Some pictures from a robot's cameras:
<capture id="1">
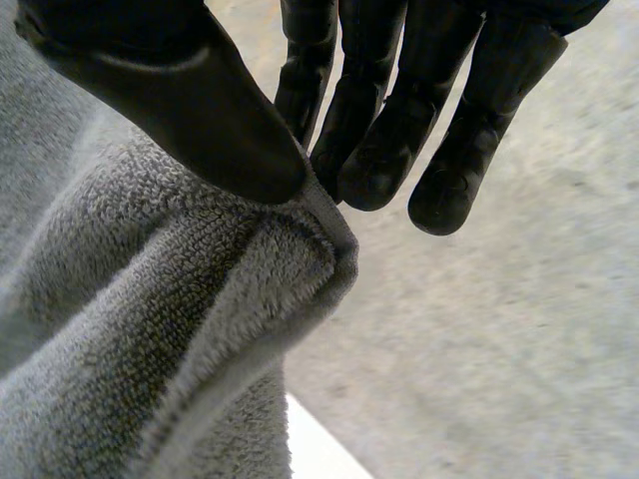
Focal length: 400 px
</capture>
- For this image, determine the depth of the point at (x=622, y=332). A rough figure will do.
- ~528 millimeters
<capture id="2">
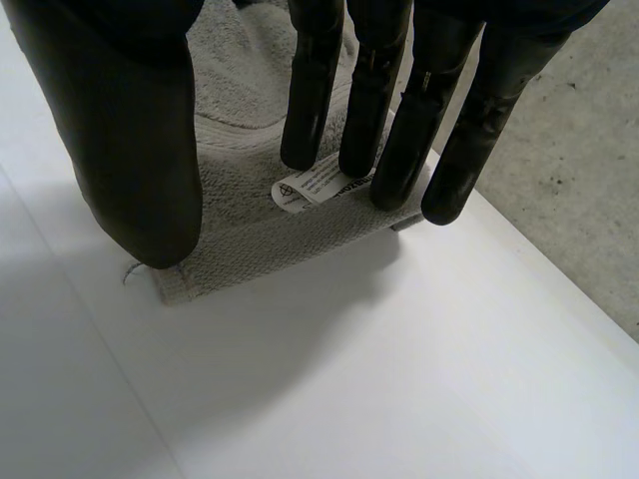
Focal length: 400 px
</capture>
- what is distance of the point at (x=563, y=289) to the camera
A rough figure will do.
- ~444 millimeters
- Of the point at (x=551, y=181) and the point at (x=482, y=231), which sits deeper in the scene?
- the point at (x=551, y=181)
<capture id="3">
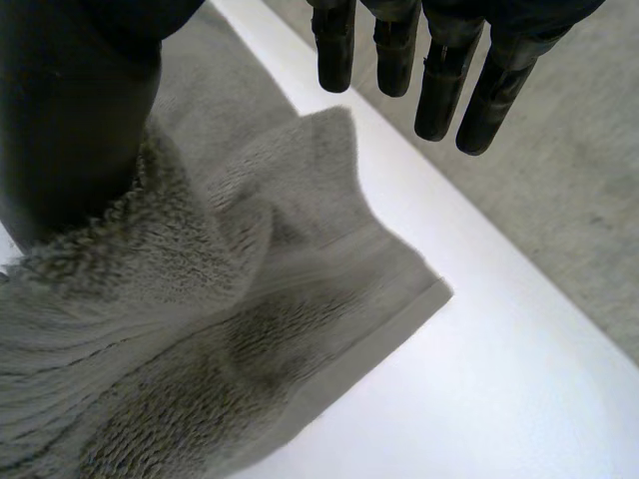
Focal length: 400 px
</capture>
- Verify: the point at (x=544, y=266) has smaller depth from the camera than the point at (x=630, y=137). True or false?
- false
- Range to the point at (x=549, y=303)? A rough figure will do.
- ~542 millimeters
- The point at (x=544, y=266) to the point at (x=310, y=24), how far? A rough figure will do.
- ~565 millimeters
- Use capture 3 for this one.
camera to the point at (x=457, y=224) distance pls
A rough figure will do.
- ~552 millimeters
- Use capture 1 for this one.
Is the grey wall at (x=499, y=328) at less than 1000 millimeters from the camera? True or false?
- true
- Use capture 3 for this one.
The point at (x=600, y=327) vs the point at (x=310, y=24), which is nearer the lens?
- the point at (x=600, y=327)
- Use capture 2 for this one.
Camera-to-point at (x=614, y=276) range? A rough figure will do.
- ~481 millimeters
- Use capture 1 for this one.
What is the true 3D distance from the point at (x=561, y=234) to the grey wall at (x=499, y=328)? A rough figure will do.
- ~166 millimeters
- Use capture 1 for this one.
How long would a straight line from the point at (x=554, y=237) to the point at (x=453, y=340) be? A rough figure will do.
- ~215 millimeters
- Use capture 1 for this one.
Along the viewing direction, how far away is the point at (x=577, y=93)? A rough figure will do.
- ~573 millimeters
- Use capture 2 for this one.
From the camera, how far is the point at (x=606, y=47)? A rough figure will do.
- ~454 millimeters
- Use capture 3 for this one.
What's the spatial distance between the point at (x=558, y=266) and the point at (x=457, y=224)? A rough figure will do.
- ~187 millimeters
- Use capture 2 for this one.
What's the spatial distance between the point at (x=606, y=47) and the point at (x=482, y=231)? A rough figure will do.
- ~266 millimeters
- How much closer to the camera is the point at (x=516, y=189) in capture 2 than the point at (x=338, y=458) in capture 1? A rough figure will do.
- 121 millimeters
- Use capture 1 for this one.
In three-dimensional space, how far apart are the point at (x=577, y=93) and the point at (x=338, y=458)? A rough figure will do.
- ~679 millimeters
